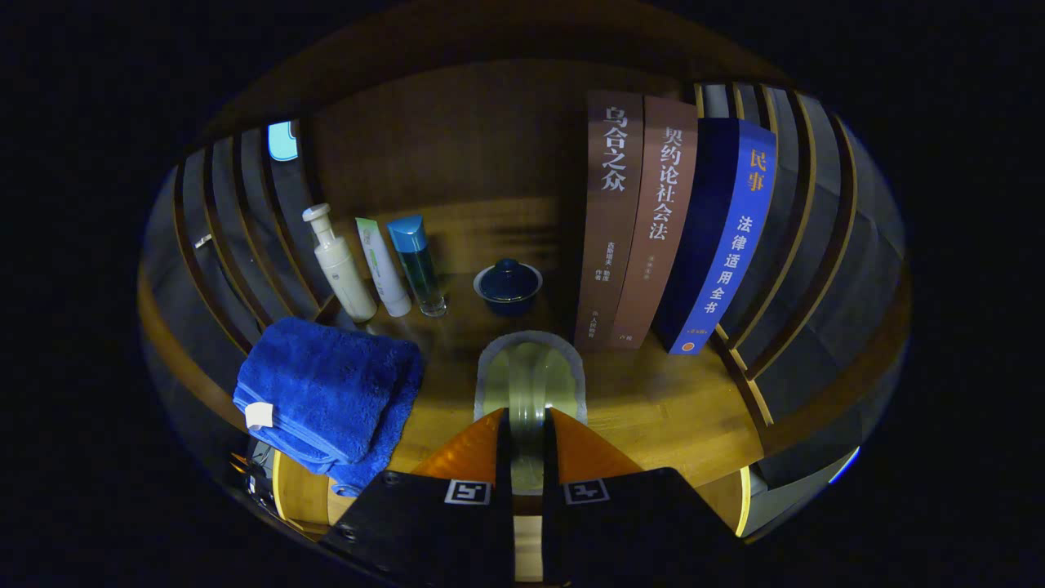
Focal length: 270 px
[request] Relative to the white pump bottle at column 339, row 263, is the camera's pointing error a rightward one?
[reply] yes
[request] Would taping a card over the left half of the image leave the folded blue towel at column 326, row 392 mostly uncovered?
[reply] no
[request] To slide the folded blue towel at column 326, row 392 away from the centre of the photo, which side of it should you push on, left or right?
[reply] right
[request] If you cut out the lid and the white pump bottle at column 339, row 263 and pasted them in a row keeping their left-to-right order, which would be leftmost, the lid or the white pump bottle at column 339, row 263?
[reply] the white pump bottle
